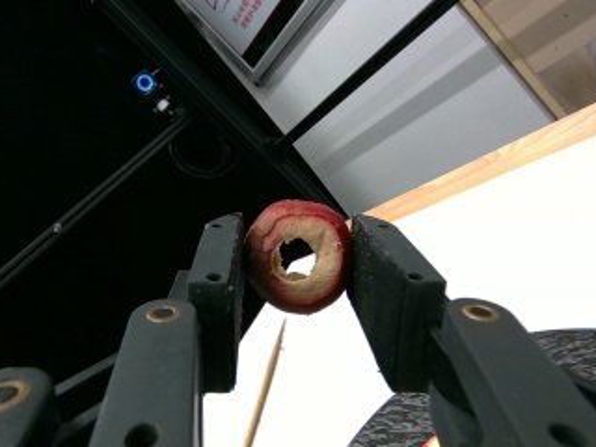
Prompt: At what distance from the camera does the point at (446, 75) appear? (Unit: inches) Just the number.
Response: 52.4

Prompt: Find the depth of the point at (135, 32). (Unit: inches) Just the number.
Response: 51.7

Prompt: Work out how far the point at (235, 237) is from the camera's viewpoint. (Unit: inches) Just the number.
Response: 3.6

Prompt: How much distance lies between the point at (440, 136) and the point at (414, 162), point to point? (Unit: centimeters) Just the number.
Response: 14.3

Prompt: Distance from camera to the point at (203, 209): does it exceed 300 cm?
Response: No

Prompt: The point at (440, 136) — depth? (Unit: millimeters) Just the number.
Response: 1453

